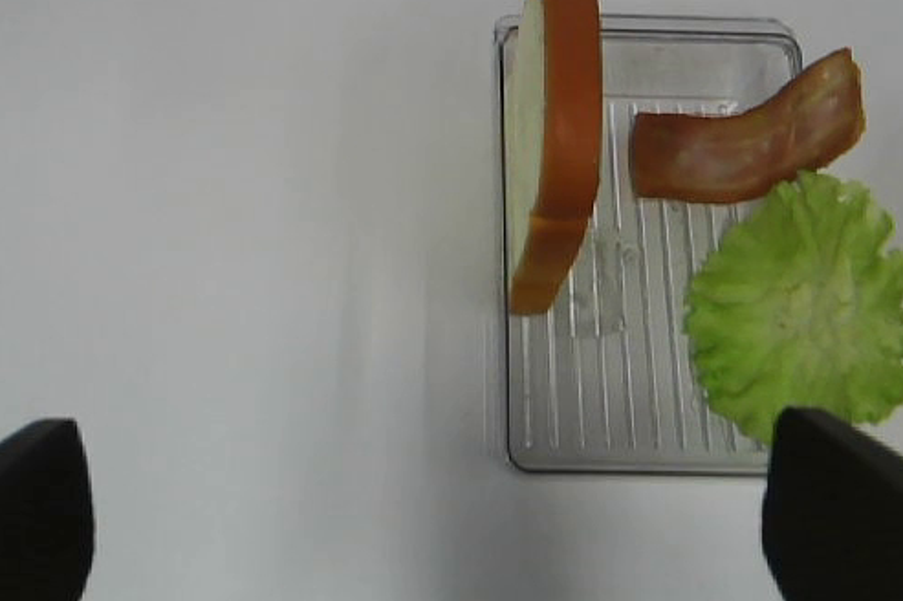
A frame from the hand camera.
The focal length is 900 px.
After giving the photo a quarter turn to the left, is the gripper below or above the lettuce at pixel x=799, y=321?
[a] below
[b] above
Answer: [a]
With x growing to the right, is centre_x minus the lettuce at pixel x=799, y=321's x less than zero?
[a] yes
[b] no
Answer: [a]
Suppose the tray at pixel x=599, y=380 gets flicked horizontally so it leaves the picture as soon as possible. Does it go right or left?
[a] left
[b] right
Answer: [b]
